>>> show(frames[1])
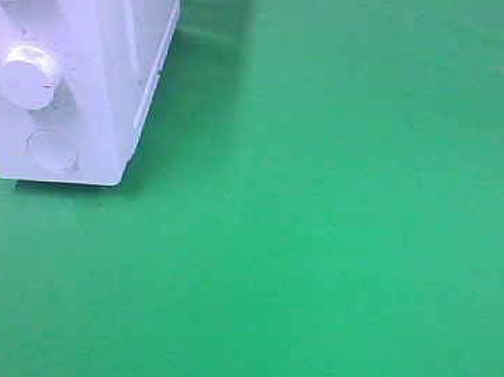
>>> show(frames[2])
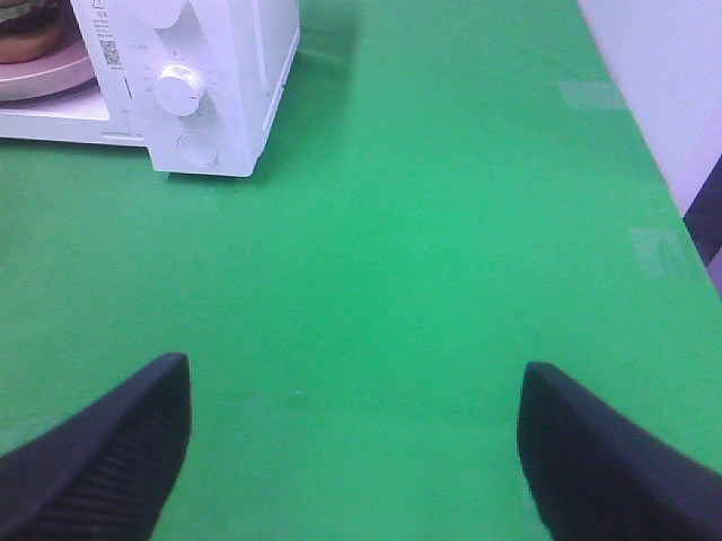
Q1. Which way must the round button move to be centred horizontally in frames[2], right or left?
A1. right

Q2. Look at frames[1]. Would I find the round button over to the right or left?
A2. left

